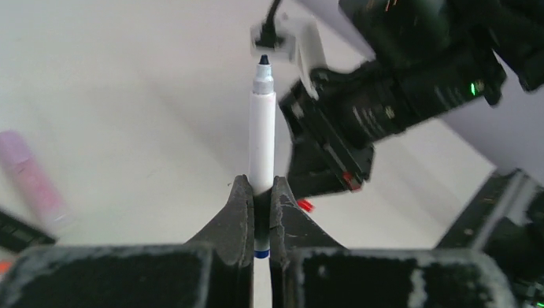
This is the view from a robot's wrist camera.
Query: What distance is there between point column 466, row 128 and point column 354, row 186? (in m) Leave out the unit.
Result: 0.589
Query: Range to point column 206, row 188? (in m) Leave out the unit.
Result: 0.383
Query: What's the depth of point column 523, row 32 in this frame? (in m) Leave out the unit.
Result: 0.196
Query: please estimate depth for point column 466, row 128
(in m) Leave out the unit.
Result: 0.744
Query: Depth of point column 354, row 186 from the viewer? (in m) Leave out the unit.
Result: 0.285
